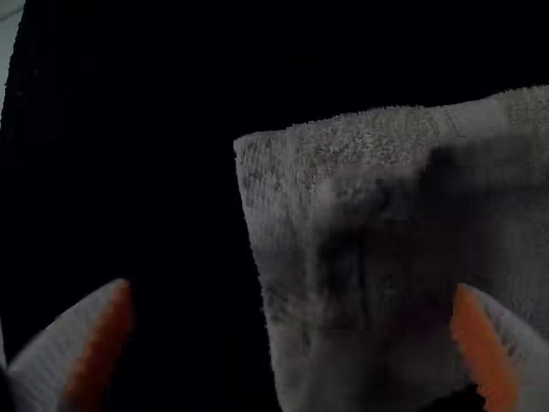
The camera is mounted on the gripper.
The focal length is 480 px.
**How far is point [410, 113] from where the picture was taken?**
Around 5.6 inches

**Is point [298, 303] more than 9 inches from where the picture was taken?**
No

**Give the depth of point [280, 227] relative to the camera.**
Around 5.2 inches

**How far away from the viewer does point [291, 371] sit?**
Around 5.5 inches

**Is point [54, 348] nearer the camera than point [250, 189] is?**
Yes

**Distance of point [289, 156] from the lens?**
Around 5.4 inches

